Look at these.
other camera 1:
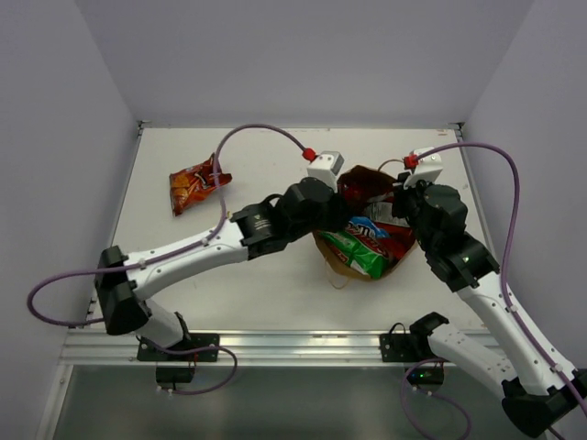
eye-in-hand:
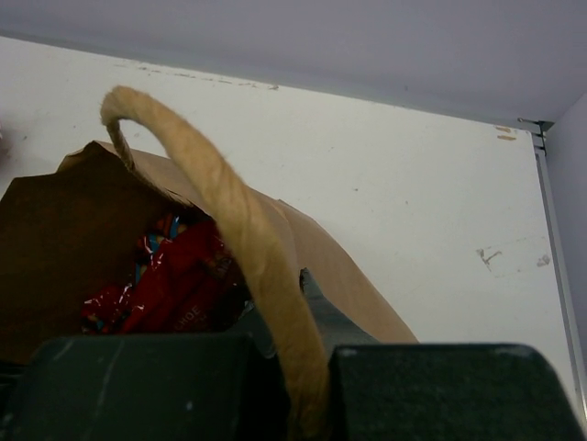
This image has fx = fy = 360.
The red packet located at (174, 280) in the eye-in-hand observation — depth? 27.7 cm
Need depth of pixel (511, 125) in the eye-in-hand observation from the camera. 62.0 cm
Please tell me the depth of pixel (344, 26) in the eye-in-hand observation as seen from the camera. 55.2 cm
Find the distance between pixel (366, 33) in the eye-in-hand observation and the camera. 55.4 cm
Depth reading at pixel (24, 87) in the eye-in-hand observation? 58.3 cm
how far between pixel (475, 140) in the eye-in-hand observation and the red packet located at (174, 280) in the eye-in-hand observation 53.0 cm
